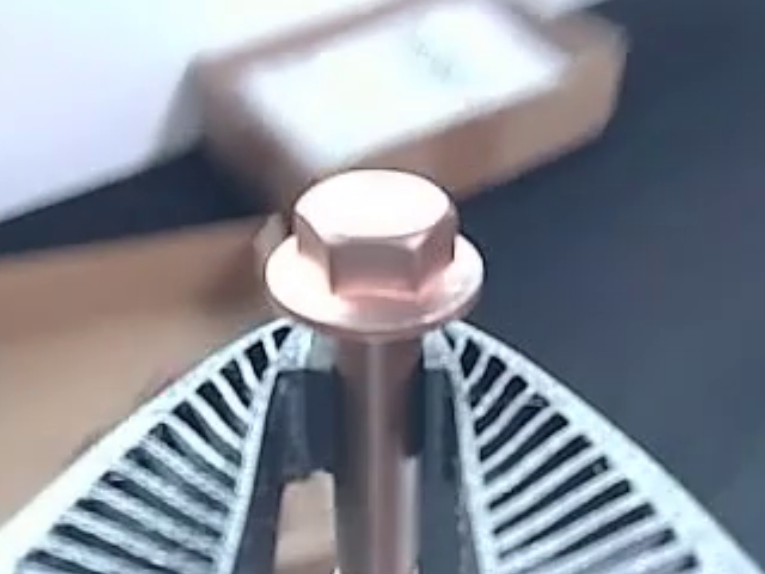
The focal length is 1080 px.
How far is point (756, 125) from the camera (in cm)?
67.5
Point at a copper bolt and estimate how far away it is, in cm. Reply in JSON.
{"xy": [374, 269], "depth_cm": 11.3}
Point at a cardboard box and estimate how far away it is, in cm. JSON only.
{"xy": [450, 82], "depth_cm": 58.5}
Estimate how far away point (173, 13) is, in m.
0.521
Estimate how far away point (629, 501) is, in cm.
9.5
